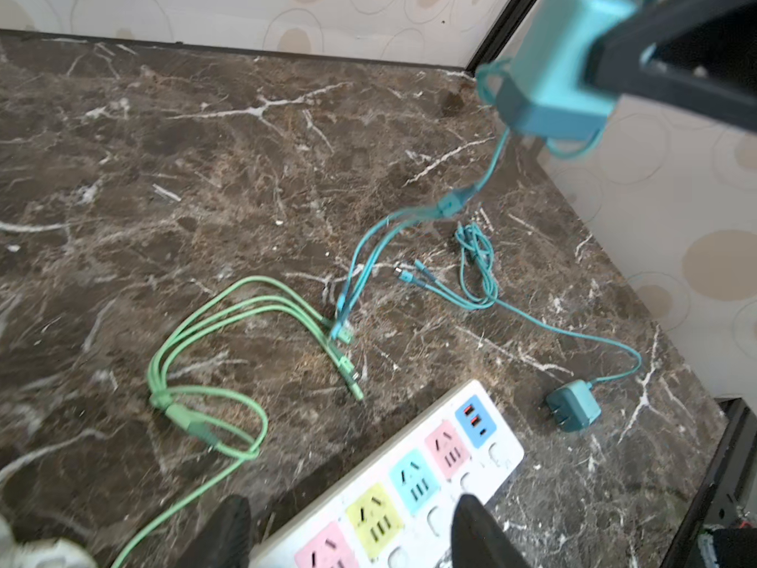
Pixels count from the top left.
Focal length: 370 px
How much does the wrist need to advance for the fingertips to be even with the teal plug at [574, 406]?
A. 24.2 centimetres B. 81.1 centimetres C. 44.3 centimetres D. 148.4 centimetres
A.
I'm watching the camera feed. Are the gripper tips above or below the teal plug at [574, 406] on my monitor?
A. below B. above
A.
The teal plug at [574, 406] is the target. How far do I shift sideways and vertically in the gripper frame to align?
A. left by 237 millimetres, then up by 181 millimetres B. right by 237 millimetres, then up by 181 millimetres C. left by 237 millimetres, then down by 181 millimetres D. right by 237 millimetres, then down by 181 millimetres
D.
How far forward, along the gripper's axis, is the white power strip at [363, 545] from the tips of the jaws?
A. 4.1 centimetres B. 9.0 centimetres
B.
